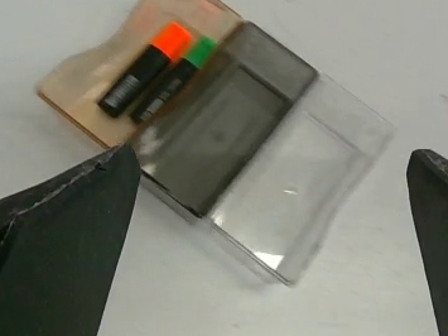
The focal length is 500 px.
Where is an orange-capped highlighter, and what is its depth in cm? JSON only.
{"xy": [173, 41], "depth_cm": 45.8}
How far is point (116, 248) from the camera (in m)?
0.14
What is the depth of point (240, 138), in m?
0.46
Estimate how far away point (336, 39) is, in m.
0.53
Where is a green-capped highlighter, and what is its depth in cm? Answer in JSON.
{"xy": [176, 78], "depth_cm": 44.5}
